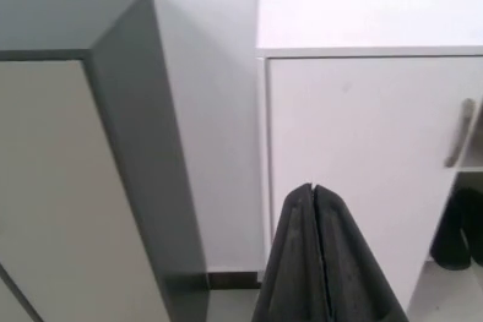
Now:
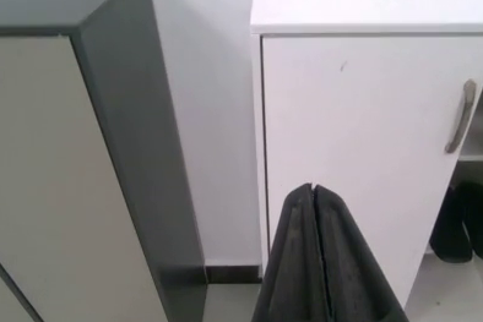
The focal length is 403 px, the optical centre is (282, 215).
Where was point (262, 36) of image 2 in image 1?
[269, 58]
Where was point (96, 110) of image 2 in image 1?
[105, 129]
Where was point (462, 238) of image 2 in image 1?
[461, 245]
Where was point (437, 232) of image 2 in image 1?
[437, 240]
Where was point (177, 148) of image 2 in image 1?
[180, 159]
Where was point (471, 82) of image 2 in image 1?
[469, 100]
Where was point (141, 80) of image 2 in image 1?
[147, 95]
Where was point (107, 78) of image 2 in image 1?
[116, 97]
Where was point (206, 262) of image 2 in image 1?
[208, 269]
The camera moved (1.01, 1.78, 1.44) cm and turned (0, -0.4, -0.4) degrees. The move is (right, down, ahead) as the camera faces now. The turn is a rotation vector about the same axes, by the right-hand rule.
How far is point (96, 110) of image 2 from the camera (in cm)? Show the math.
In image 1: (105, 129)
Lens distortion: small
Corrected for the turn = (105, 129) rotated by (0, 0.4, 0.4) degrees = (109, 128)
Parallax in y = 128 - 110 = 18 px
Pixels from centre = 128 - 215 = -87 px
Depth = (focal length * move down - pixels from centre * move ahead) / parallax = (403 * 1.78 - (-87) * 1.44) / 18 = (717.34 - (-125.28)) / 18 = 842.62 / 18 = 46.8 cm
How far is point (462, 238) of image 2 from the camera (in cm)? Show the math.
In image 1: (461, 245)
Lens distortion: small
Corrected for the turn = (461, 245) rotated by (0, 0.4, 0.4) degrees = (464, 246)
Parallax in y = 246 - 238 = 8 px, too small to triangulate
Estimated depth ≈ 74.5 cm
